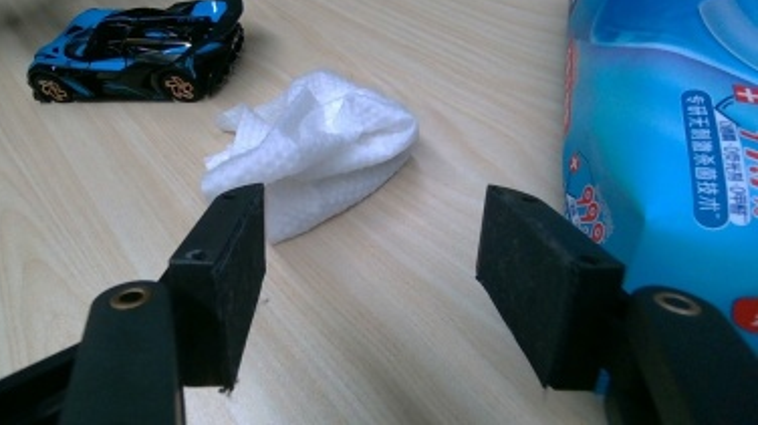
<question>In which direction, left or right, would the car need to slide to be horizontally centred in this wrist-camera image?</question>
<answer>Right.</answer>
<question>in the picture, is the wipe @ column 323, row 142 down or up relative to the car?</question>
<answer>Down.</answer>
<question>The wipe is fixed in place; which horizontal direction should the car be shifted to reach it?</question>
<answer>Right.</answer>
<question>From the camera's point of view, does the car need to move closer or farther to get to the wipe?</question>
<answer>Closer.</answer>
